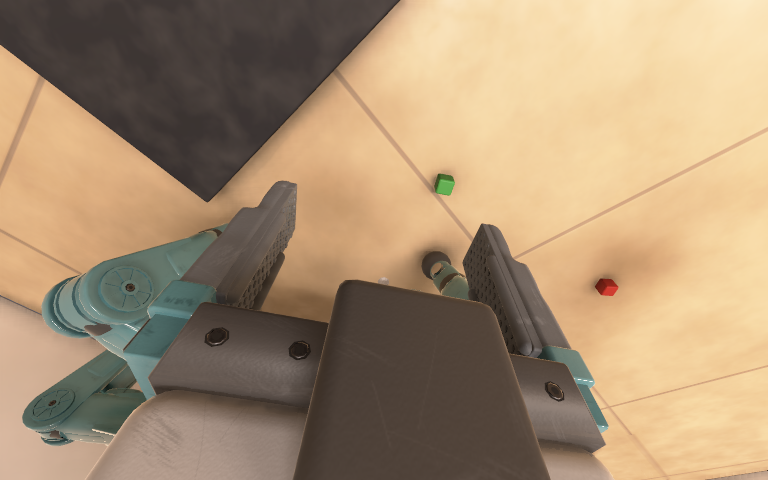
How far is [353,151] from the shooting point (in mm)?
393

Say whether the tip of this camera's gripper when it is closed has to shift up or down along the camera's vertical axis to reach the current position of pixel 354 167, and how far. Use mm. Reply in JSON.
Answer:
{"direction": "up", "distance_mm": 92}

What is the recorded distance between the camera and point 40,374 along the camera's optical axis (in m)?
0.58

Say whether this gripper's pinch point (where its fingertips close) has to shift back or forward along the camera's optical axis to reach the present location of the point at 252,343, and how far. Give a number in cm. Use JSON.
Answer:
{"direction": "back", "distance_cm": 9.4}

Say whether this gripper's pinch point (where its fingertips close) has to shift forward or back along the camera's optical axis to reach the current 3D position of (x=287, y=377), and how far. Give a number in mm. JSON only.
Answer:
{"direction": "back", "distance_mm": 98}

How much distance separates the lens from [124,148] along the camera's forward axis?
0.40 m

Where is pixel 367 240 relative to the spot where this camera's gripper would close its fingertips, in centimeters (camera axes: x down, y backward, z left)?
(0.8, -31.9, 2.8)

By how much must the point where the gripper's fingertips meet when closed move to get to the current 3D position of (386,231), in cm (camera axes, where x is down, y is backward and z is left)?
(-0.6, -30.8, -0.3)

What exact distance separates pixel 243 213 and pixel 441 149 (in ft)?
1.05

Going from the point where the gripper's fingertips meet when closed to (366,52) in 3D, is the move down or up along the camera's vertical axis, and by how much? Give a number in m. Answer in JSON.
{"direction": "up", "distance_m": 0.199}

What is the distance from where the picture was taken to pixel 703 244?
457 mm

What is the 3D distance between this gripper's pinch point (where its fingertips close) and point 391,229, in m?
0.30

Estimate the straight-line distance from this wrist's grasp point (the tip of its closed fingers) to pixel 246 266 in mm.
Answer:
79

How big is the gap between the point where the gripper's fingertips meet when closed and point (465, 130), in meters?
0.27

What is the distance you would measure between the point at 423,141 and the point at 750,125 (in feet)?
1.28

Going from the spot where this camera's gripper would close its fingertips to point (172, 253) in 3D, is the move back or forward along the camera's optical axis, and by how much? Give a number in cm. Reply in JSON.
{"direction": "forward", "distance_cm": 13.5}

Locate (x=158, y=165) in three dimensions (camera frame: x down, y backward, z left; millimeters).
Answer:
(-97, -385, 293)

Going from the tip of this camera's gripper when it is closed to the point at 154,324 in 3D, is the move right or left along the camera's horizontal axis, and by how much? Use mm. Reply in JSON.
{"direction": "left", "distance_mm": 58}

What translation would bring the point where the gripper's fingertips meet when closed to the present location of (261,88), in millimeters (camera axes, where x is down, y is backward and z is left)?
(-159, -168, 136)

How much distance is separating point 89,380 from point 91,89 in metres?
0.38
